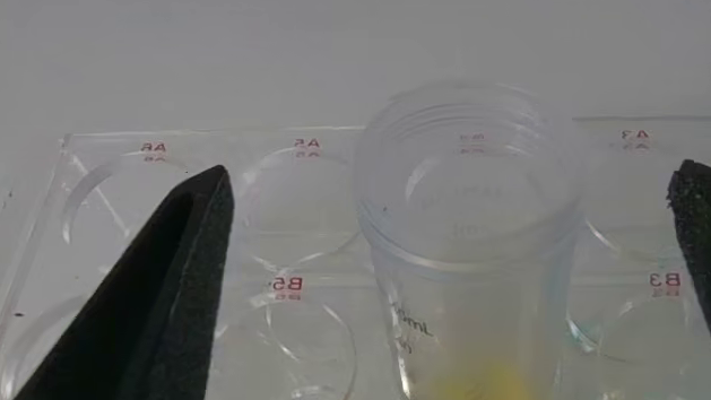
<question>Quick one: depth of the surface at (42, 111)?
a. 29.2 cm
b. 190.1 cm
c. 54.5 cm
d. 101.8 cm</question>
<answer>a</answer>
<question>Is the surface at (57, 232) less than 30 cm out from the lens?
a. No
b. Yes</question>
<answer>b</answer>
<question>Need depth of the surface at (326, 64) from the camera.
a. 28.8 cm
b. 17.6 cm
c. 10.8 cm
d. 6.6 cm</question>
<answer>a</answer>
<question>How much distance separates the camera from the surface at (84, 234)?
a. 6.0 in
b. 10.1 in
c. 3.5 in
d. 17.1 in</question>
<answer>b</answer>
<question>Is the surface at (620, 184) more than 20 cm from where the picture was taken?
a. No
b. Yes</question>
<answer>b</answer>
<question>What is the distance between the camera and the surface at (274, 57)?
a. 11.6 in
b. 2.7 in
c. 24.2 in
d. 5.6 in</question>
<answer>a</answer>
